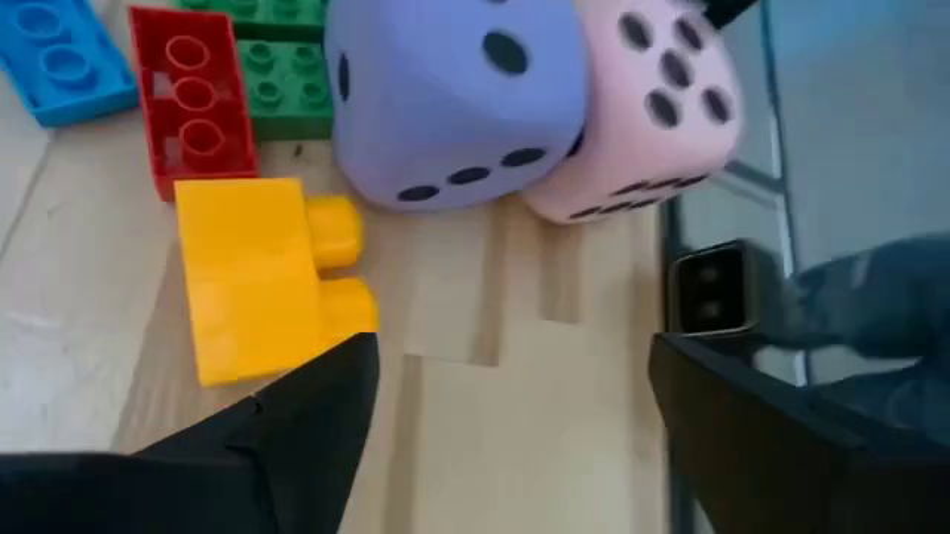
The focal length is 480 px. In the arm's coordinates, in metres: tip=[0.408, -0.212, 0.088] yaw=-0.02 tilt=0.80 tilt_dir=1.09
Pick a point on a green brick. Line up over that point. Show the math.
Green brick: at (282, 66)
Going straight down, the gripper lands at: (403, 394)
Error right in the image ~ -0.062 m
Error up in the image ~ 0.119 m
Image right, in the arm's axes = (cos(yaw), sin(yaw)) = (cos(-0.02), sin(-0.02)) = (1.000, -0.020)
Image up, in the arm's axes = (-sin(yaw), cos(yaw)) = (0.020, 1.000)
Move = error right * image right + error up * image up = -0.062 * (1.000, -0.020) + 0.119 * (0.020, 1.000) = (-0.060, 0.120) m
Goal = tip + move = (0.408, -0.212) + (-0.060, 0.120) = (0.348, -0.092) m
Distance to move = sqrt((-0.060)**2 + 0.120**2) = 0.134 m
Lined up already (within 0.02 m)? 0.134 >= 0.02, so no
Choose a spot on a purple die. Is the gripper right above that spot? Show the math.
Purple die: at (460, 73)
Going straight down, the gripper lands at: (403, 394)
Error right in the image ~ -0.010 m (as if seen from straight overhead; perspective puts the point's pixel right of the landing spot)
Error up in the image ~ 0.090 m
Image right, in the arm's axes = (cos(yaw), sin(yaw)) = (cos(-0.02), sin(-0.02)) = (1.000, -0.020)
Image up, in the arm's axes = (-sin(yaw), cos(yaw)) = (0.020, 1.000)
Move = error right * image right + error up * image up = -0.010 * (1.000, -0.020) + 0.090 * (0.020, 1.000) = (-0.008, 0.090) m
Goal = tip + move = (0.408, -0.212) + (-0.008, 0.090) = (0.400, -0.122) m
Distance to move = sqrt((-0.008)**2 + 0.090**2) = 0.090 m
Lined up (within 0.02 m)? 0.090 >= 0.02, so no
